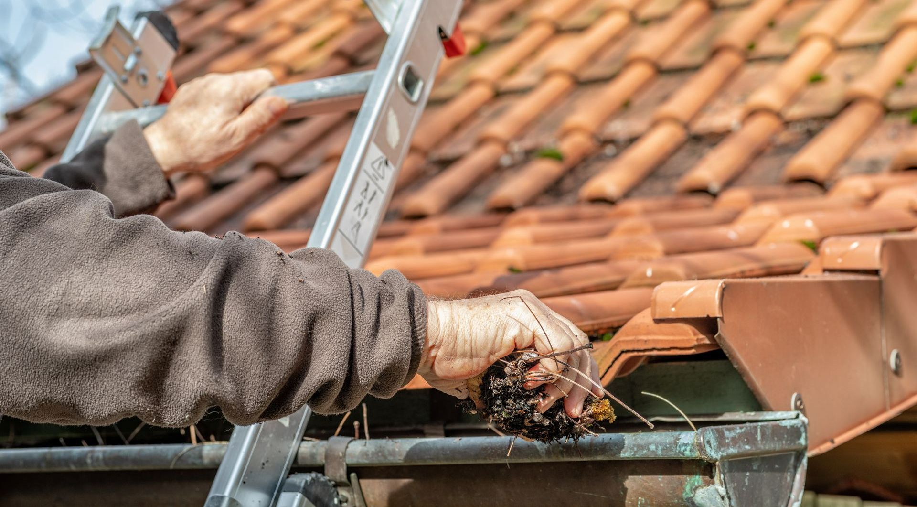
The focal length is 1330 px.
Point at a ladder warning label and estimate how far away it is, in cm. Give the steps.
Position in the image: (367, 200)
Edges: (354, 247), (380, 150)
Apparent size = sqrt((380 - 354)^2 + (247 - 150)^2) = 100 px
True size ≈ 7.5 cm
Distance from the camera = focal length * true size / apparent size = 1330 * 7.5 / 100 = 99.8 cm
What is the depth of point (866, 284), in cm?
103.1
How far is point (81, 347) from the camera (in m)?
0.739
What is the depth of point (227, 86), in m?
1.098
